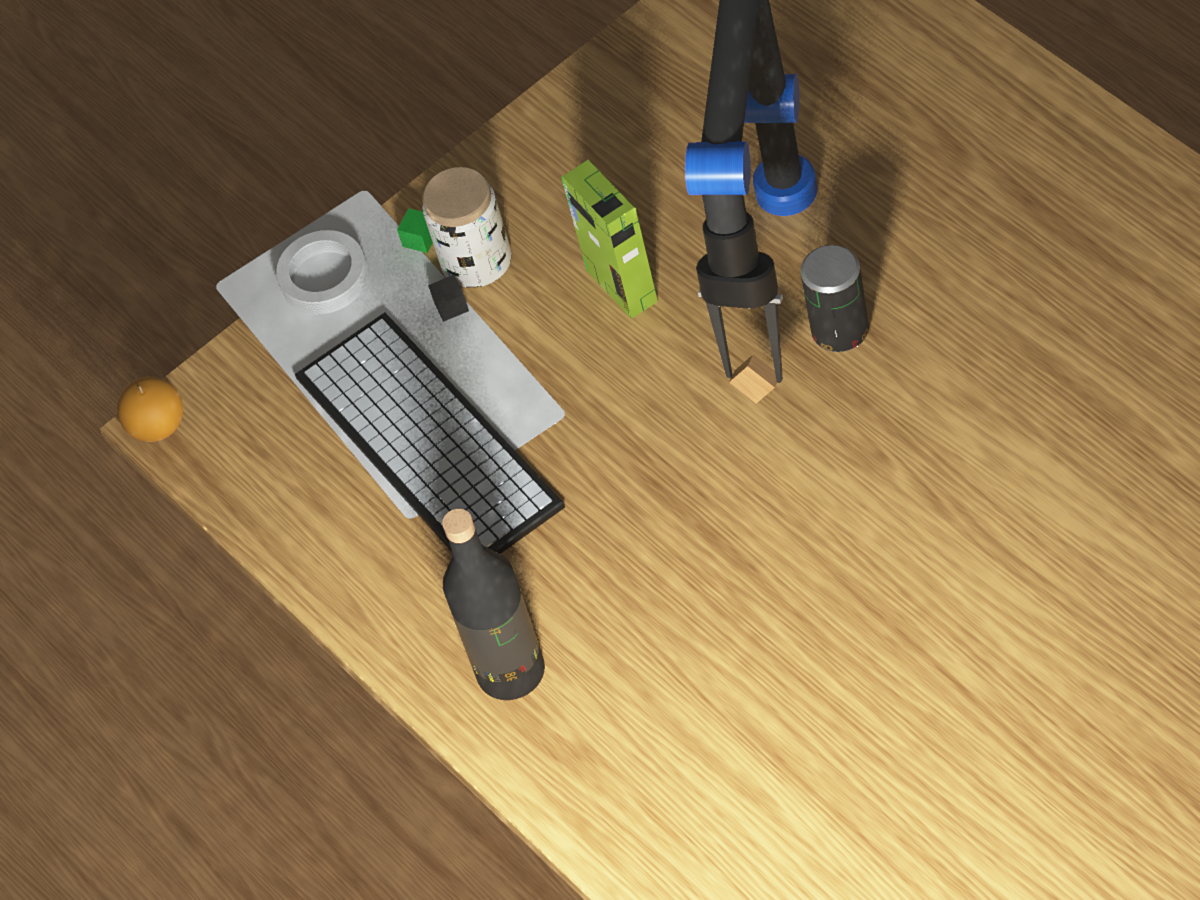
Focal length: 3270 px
> Measure the straight-line distance from the cube at pixel (448, 298) to the jar at pixel (466, 227). Use meters.
0.10
> Measure the straight-line distance from the bottle at pixel (490, 613) to the surface at (456, 545). Use meters.
0.10
> Measure the straight-line distance from the surface at (277, 235) to the surface at (1132, 446). Use meters.
1.86
> Measure the straight-line distance from the surface at (1138, 784) to the surface at (282, 527). Use meters.
1.00
> Measure the straight-line distance from the surface at (513, 690) to the surface at (457, 218). Use meters.
0.57
> distance from camera to the surface at (456, 545) in meters?
3.31
> For the surface at (277, 235) and the cube at pixel (448, 298), which is farther from the camera?
surface at (277, 235)
> What's the depth to the surface at (282, 527) in meters?
3.69
